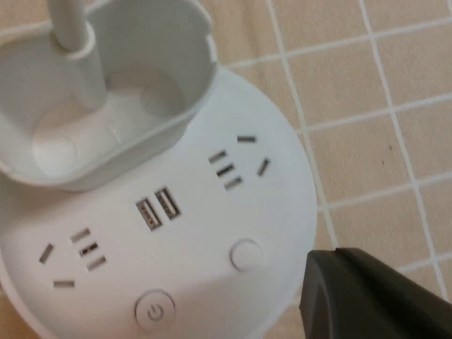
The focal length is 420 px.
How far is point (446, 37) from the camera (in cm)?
21.4
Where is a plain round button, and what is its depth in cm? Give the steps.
Pixel: (246, 255)
Edges: (230, 257), (262, 252)
Size in the image = √((262 − 230)² + (257 − 252)²) = 32 px
Physical size ≈ 1.2 cm
Distance = focal length × physical size ÷ size in the image = 420 × 1.2 ÷ 32 = 15.8 cm
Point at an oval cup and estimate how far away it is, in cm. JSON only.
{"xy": [84, 104], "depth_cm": 15.9}
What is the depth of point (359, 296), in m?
0.09
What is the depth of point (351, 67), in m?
0.21
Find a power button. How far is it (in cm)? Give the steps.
Pixel: (154, 310)
Edges: (135, 317), (174, 303)
Size in the image = √((174 − 135)² + (317 − 303)²) = 41 px
Physical size ≈ 1.5 cm
Distance = focal length × physical size ÷ size in the image = 420 × 1.5 ÷ 41 = 15.4 cm
